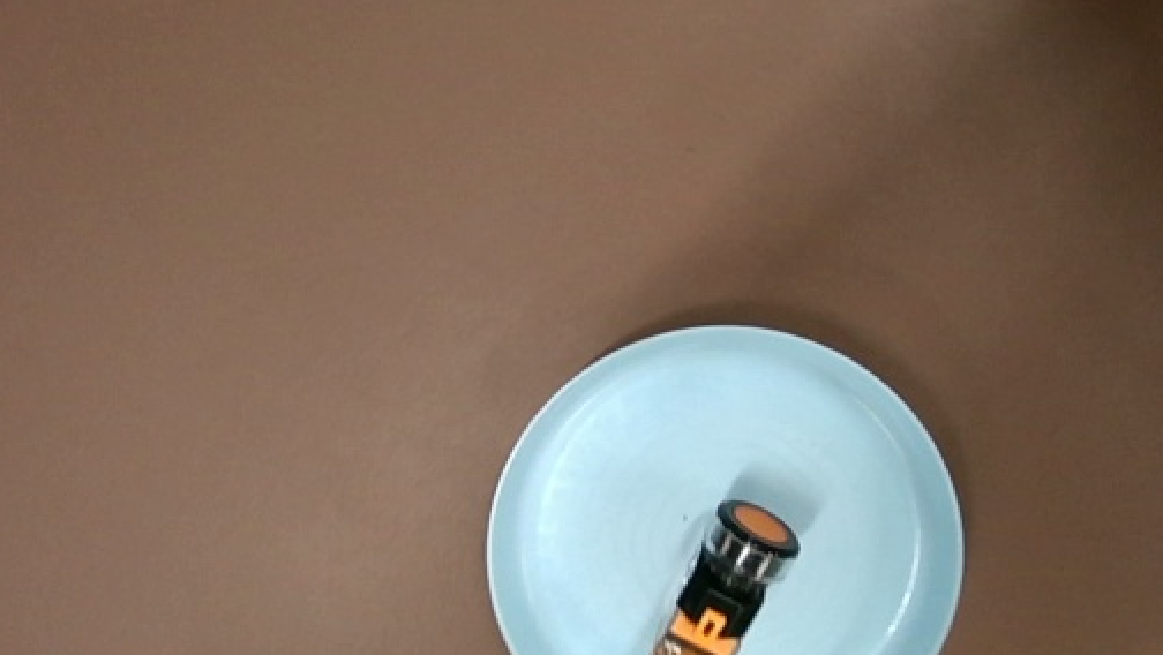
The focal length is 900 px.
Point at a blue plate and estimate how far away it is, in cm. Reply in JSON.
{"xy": [700, 418], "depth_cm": 35.3}
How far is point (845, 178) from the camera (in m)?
0.343
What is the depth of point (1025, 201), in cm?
34.4
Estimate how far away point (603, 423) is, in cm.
35.2
